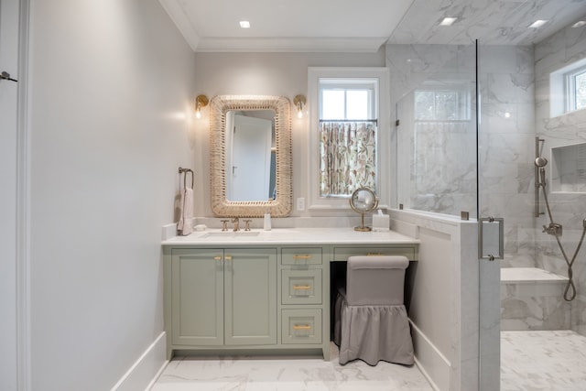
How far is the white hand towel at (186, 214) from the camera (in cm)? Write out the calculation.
Edge pixels: (187, 187), (184, 235)
Physical size ≈ 37.3 cm
Size in pixels = √((187 − 184)² + (235 − 187)²) = 48 px
Focal length ≈ 290 px
Depth = focal length × physical size / size in pixels = 290 × 37.3 / 48 = 225.4 cm
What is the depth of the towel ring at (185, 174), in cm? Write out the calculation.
Edge pixels: (184, 167), (184, 189)
Physical size ≈ 17.2 cm
Size in pixels = 189 − 167 = 22 px
Depth = focal length × physical size / size in pixels = 290 × 17.2 / 22 = 226.7 cm
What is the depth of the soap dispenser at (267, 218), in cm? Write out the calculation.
Edge pixels: (267, 209), (267, 230)
Physical size ≈ 18.5 cm
Size in pixels = 230 − 209 = 21 px
Depth = focal length × physical size / size in pixels = 290 × 18.5 / 21 = 255.5 cm
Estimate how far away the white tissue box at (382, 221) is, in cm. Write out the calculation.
Edge pixels: (380, 209), (380, 231)
Physical size ≈ 19.2 cm
Size in pixels = 231 − 209 = 22 px
Depth = focal length × physical size / size in pixels = 290 × 19.2 / 22 = 253.1 cm
